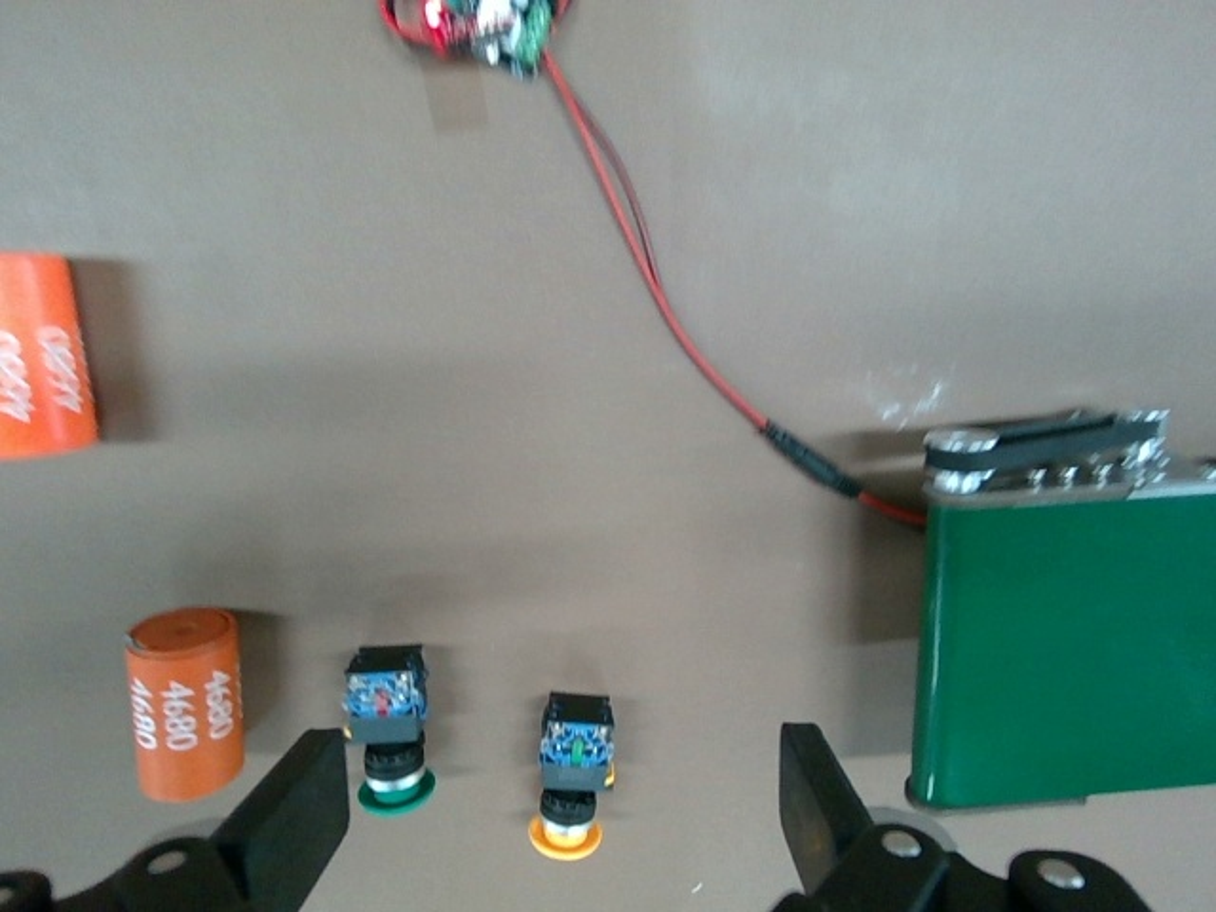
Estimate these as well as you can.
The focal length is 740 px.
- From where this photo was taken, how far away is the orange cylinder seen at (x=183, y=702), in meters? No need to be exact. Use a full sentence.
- The orange cylinder seen at (x=183, y=702) sits 0.33 m from the camera.
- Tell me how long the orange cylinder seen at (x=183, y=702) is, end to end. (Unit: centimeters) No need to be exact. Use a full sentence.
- The estimated length of the orange cylinder seen at (x=183, y=702) is 9 cm.
